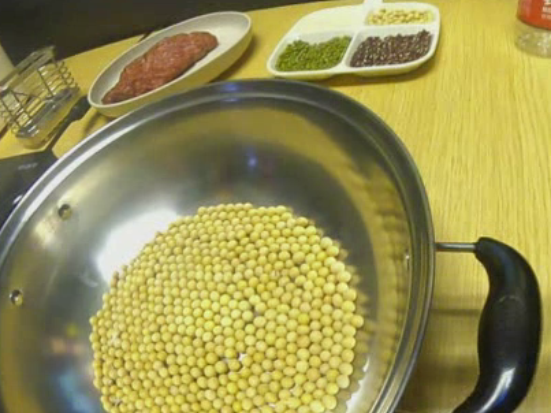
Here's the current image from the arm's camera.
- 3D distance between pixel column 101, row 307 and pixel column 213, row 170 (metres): 0.12
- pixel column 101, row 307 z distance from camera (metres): 0.27
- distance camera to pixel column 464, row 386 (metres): 0.17
